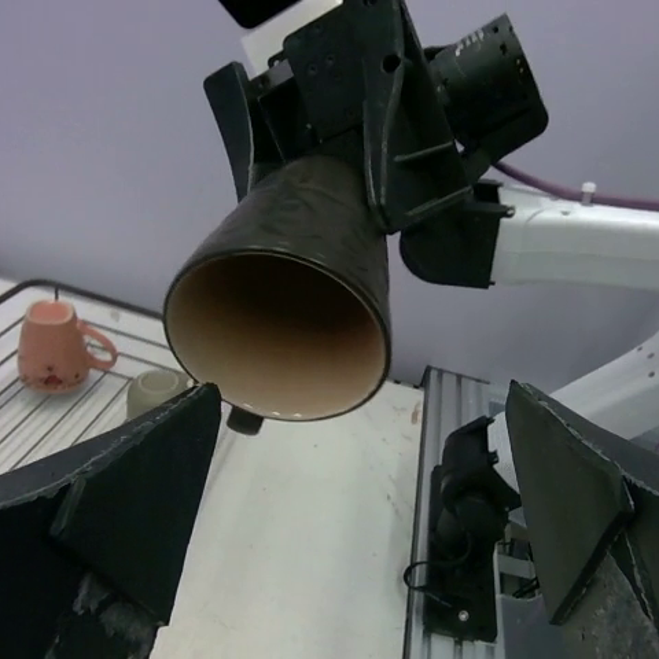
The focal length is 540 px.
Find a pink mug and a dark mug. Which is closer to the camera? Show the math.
Pink mug: pixel (54, 360), depth ≈ 56.0 cm
Dark mug: pixel (276, 315), depth ≈ 18.4 cm
Comparison: 18.4 < 56.0
Closer to the camera: dark mug
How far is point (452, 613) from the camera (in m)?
0.501
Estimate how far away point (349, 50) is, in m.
0.240
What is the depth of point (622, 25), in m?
0.553
